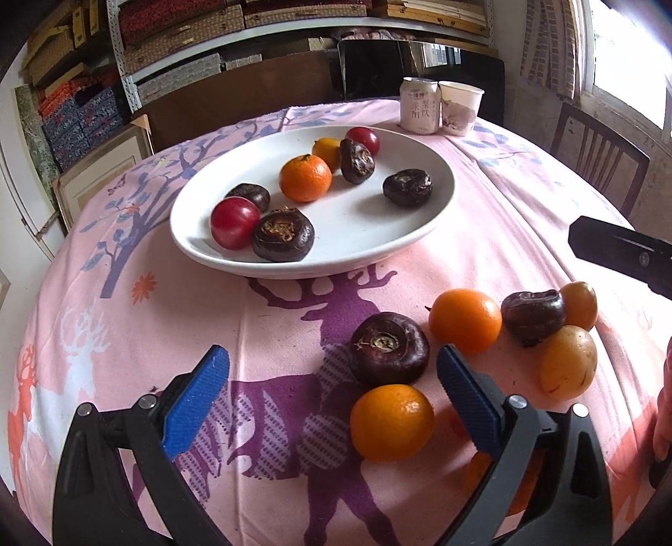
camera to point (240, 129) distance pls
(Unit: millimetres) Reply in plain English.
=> The z-distance from the camera to point (240, 129) is 424 mm.
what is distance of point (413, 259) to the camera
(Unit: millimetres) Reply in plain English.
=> In this image, the depth of point (413, 259) is roughly 177 mm.
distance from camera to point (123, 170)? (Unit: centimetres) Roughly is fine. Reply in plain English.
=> The z-distance from the camera to point (123, 170) is 79 cm.
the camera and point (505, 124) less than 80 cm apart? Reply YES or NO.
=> NO
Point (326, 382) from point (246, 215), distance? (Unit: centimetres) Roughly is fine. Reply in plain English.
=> The straight-line distance between point (326, 382) and point (246, 215) is 12 cm.
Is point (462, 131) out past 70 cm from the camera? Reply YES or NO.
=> NO
